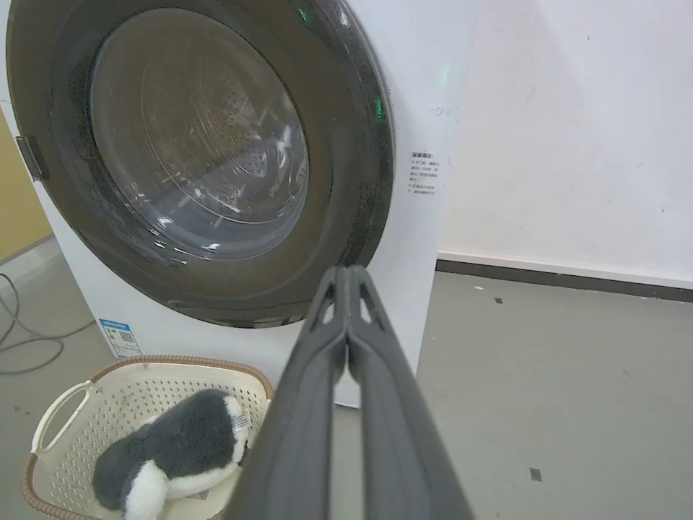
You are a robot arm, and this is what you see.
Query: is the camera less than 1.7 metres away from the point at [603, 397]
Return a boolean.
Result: True
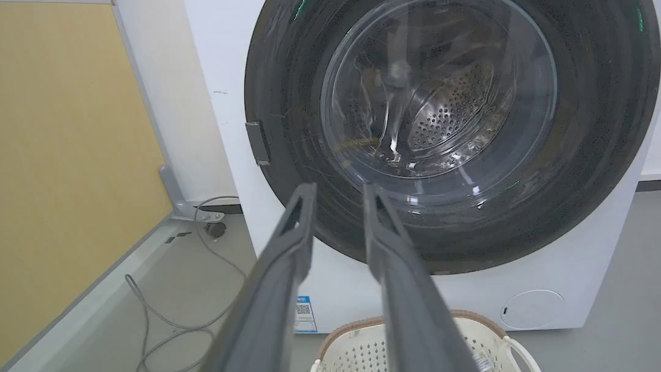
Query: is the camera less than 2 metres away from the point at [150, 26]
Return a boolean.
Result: True
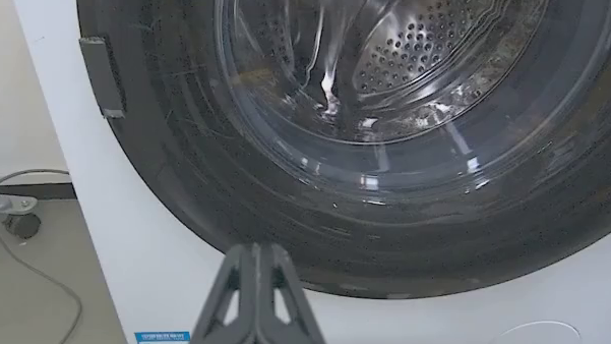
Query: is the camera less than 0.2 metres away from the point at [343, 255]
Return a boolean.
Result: False
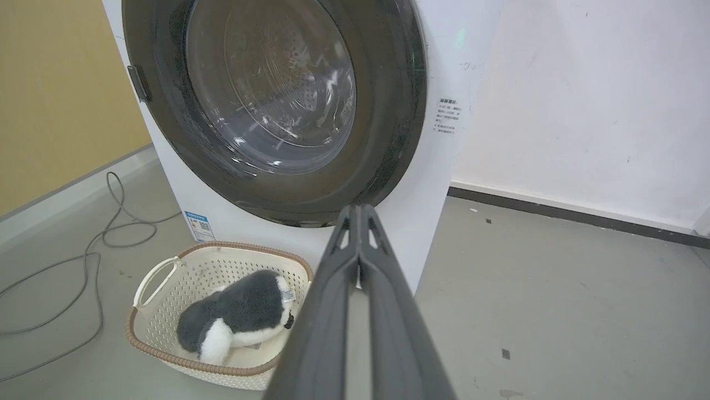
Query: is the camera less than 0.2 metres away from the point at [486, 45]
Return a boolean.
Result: False
